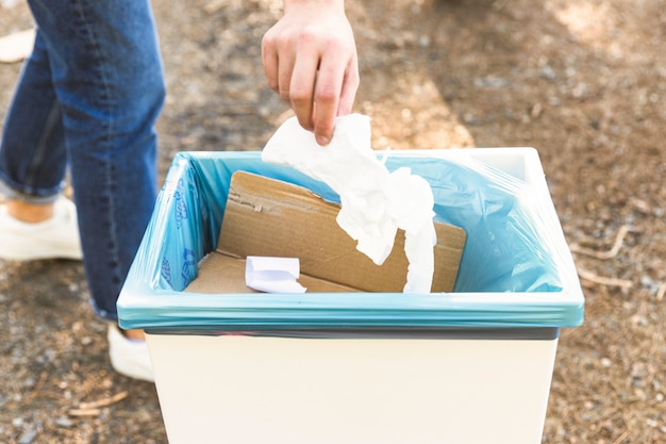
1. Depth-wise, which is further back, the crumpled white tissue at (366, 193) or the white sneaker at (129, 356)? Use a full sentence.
Between the crumpled white tissue at (366, 193) and the white sneaker at (129, 356), the one lying at greater depth is the white sneaker.
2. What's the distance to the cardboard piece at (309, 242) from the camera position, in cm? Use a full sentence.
The cardboard piece at (309, 242) appears at a camera distance of 120.0 cm.
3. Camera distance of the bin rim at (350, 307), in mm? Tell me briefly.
The depth of the bin rim at (350, 307) is 963 mm.
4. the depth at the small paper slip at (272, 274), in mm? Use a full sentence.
The small paper slip at (272, 274) appears at a camera distance of 1138 mm.
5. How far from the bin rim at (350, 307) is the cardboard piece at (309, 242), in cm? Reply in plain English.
Straight-line distance, the cardboard piece at (309, 242) to the bin rim at (350, 307): 24.4 cm.
